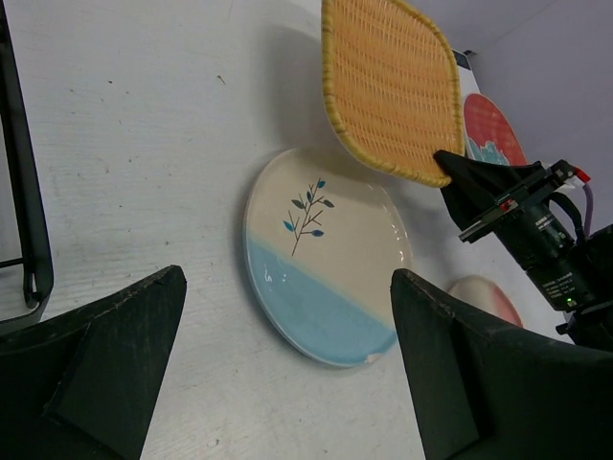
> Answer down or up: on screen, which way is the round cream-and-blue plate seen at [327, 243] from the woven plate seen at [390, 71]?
Down
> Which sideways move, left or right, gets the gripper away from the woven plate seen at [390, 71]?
Left
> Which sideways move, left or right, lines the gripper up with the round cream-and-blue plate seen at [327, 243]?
Right
